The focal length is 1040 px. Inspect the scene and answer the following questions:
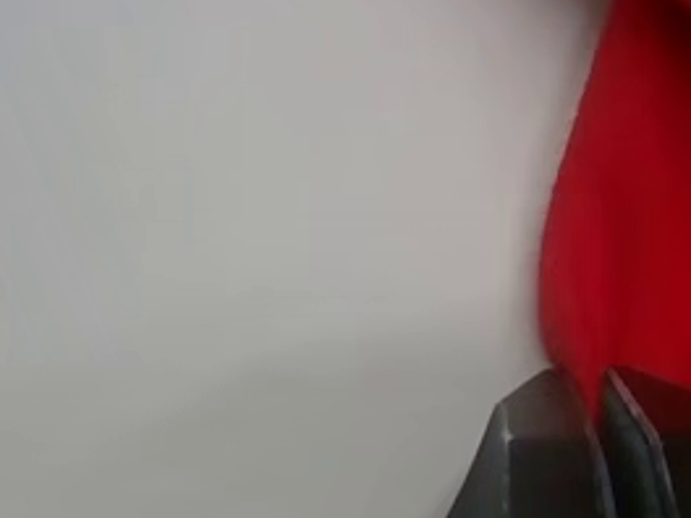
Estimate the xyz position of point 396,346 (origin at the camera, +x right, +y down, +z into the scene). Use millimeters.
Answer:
(5, 9, 100)

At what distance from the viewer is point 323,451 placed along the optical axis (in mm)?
98

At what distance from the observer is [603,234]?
0.337ft

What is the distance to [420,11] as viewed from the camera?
0.362 feet

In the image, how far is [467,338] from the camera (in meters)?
0.099

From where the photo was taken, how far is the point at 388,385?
0.325ft

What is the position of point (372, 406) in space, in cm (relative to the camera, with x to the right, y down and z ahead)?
(0.3, 1.4, 9.9)

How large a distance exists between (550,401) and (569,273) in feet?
0.075

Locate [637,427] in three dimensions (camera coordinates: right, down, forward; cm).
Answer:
(2.2, 1.2, 7.4)

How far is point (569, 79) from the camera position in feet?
0.349

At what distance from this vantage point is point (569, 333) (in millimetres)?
96

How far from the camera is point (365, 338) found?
0.101 m

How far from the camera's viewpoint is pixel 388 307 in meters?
0.101
